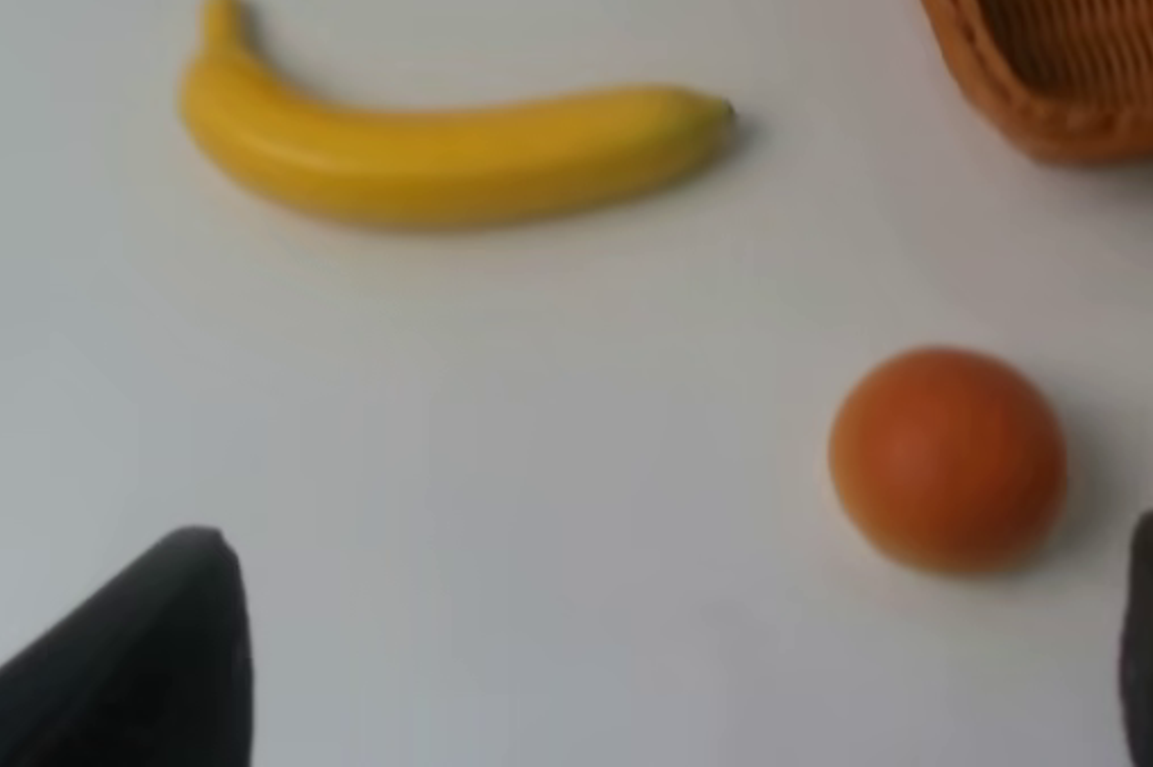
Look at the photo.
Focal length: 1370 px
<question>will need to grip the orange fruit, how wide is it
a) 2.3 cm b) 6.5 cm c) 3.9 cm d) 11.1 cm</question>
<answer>b</answer>
